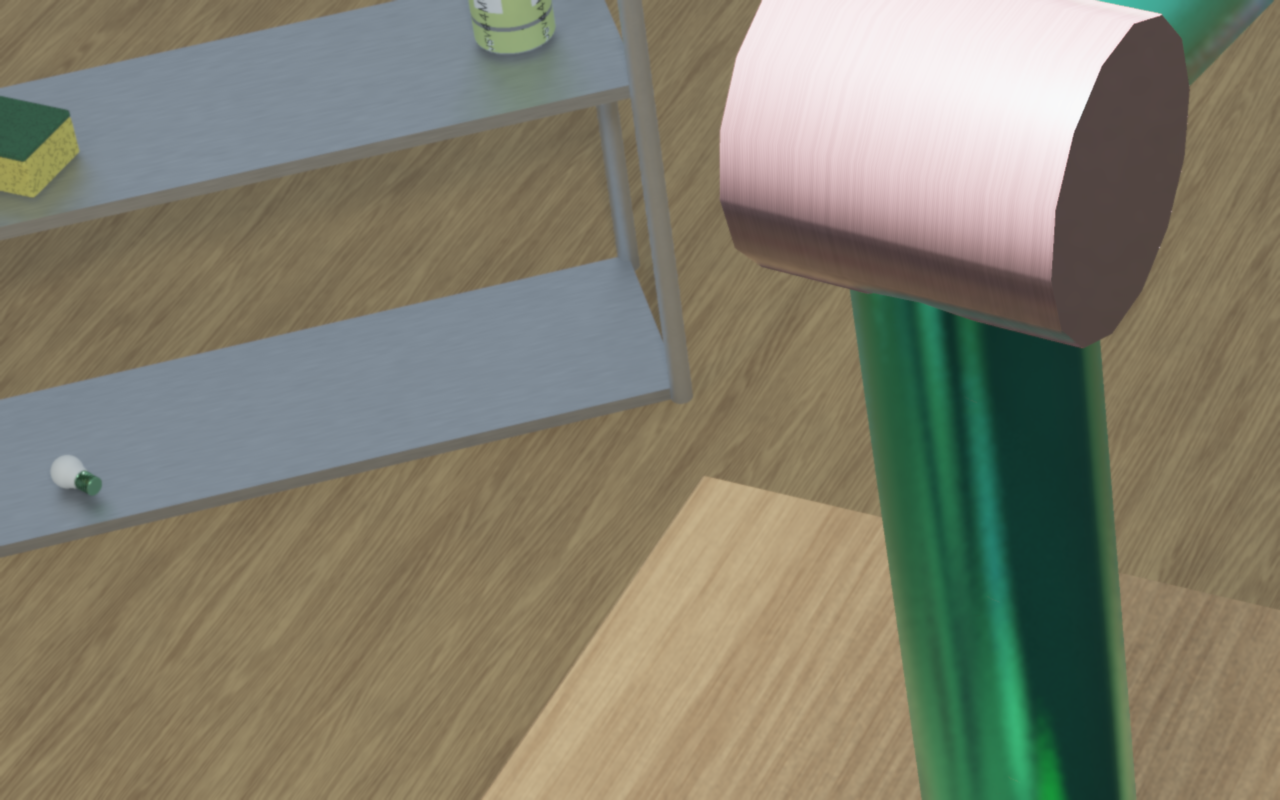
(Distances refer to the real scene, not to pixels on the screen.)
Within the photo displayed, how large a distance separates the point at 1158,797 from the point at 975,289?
65.6cm

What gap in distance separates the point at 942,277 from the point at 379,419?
80.37 inches

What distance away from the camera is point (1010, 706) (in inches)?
44.90

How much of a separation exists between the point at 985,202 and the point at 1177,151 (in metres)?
0.092

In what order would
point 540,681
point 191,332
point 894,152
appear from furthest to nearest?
point 191,332 > point 540,681 > point 894,152

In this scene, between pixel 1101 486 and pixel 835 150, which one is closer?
pixel 835 150

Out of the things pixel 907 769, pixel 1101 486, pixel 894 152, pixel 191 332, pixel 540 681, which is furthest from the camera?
pixel 191 332

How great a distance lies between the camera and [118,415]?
3063 millimetres

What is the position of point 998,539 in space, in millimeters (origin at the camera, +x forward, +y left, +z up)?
(1089, -109, -43)

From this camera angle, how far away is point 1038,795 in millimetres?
1170

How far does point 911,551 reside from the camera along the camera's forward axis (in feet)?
3.640

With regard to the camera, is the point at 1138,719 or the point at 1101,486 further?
the point at 1138,719

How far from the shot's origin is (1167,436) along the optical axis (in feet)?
9.542

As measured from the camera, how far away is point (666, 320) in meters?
2.955

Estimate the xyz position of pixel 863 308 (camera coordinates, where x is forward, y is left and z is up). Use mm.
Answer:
(1053, -66, 27)

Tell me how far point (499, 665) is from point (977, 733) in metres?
1.650

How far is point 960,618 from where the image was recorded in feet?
3.663

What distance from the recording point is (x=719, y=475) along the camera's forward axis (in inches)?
115.46

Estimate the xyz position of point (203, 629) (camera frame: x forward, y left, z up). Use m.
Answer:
(2.855, 0.349, -0.184)

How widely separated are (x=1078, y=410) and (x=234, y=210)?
7.534 ft

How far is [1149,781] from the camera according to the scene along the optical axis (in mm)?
1612

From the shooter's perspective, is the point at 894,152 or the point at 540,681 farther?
the point at 540,681

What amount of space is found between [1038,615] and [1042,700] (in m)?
0.039
